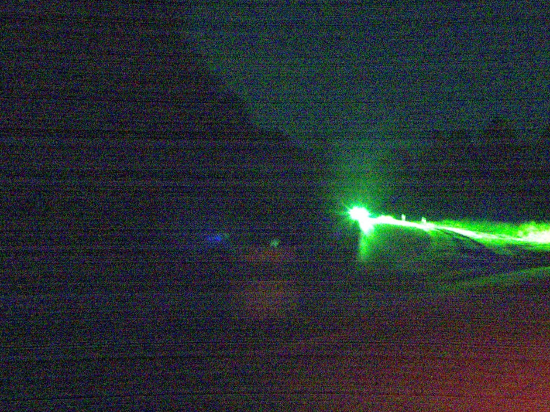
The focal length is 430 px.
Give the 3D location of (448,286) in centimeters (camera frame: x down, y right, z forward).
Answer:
(177, 399, 974)

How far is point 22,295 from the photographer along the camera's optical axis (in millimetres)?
10210

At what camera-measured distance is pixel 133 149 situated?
1661cm

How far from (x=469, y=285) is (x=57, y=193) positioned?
1290 cm

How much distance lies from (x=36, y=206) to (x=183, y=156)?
621 centimetres

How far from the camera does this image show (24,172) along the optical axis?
13.7 metres

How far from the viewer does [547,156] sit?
69641 mm

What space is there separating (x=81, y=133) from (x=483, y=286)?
13.3 meters

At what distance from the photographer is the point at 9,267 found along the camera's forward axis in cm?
1104

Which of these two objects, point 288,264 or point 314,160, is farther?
point 314,160

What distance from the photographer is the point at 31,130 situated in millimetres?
14121

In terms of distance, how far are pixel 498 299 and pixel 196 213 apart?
15.2 meters

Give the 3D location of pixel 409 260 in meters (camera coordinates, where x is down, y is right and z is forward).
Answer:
(1.95, 4.96, 15.73)

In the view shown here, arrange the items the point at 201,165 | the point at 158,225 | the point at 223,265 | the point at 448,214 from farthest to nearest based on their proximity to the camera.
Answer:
1. the point at 448,214
2. the point at 201,165
3. the point at 158,225
4. the point at 223,265

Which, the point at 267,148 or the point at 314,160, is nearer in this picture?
the point at 267,148

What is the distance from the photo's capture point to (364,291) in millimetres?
9208

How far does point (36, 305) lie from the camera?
853 cm

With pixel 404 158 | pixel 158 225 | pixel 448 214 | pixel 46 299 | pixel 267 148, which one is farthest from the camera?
pixel 404 158

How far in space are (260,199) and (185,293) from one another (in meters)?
18.1

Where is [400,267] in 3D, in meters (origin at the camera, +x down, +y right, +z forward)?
(1.91, 4.02, 13.77)

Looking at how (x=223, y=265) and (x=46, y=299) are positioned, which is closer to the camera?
(x=46, y=299)

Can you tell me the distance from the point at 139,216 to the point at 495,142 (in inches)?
2763

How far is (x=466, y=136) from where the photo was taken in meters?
70.7
